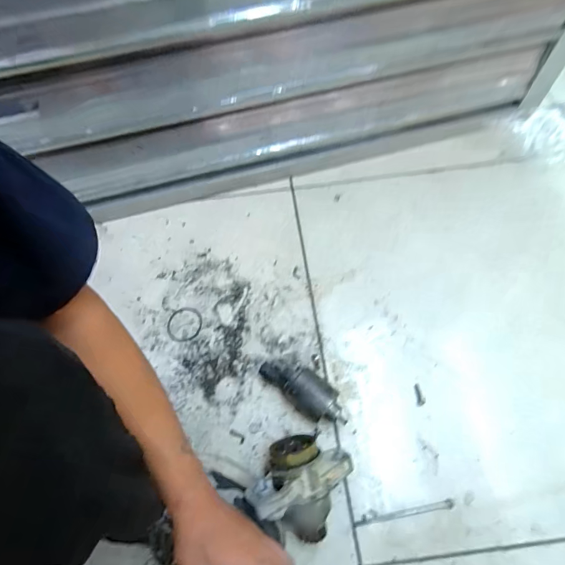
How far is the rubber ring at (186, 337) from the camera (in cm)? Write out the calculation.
Edges: (166, 324), (202, 324)
True size: about 6.0 cm
Apparent size = 202 - 166 = 36 px
Focal length: about 350 px
Distance from the camera = focal length * true size / apparent size = 350 * 6.0 / 36 = 58.3 cm
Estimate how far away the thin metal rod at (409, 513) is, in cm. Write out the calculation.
Edges: (353, 522), (454, 502)
True size: about 13.0 cm
Apparent size = sqrt((454 - 353)^2 + (522 - 502)^2) = 103 px
Distance from the camera = focal length * true size / apparent size = 350 * 13.0 / 103 = 44.2 cm
